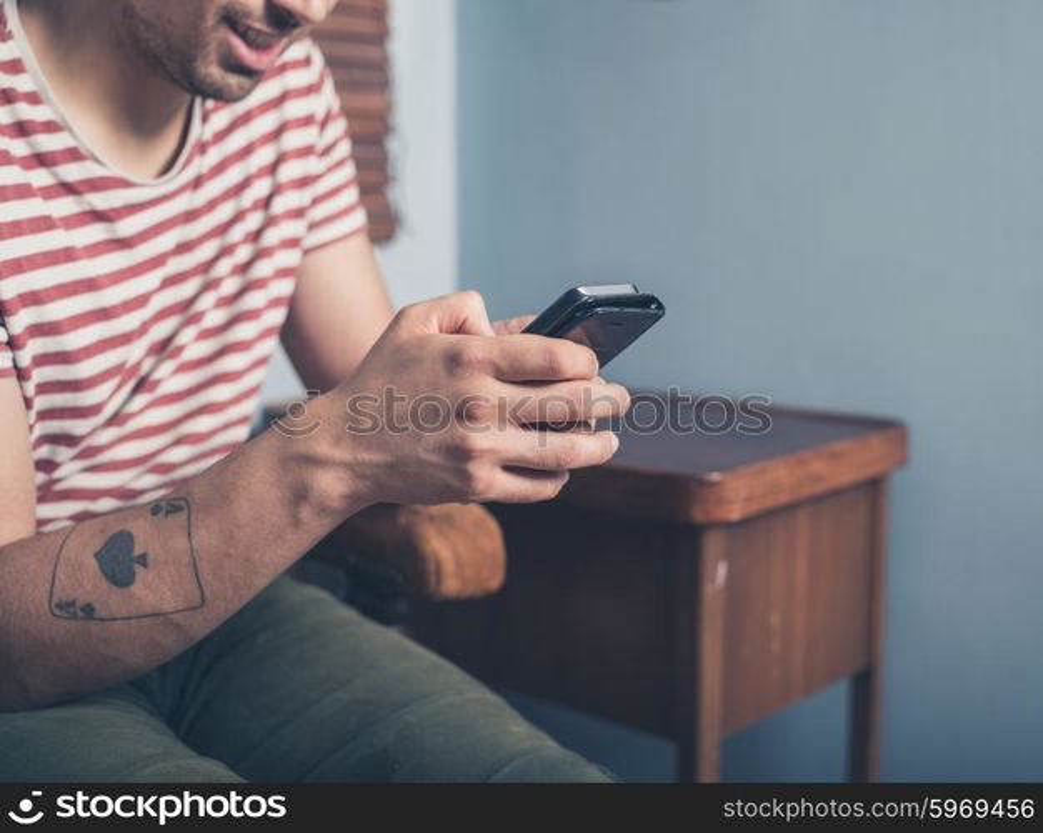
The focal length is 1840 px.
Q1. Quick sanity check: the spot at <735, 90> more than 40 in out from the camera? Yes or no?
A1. Yes.

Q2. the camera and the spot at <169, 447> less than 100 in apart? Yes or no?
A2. Yes.

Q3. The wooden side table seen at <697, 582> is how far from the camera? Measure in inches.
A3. 65.6 in.

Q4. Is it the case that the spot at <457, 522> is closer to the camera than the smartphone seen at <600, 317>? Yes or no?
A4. No.

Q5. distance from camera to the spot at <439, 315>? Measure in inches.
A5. 46.5 in.

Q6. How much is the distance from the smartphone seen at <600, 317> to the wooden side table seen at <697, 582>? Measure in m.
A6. 0.565 m.

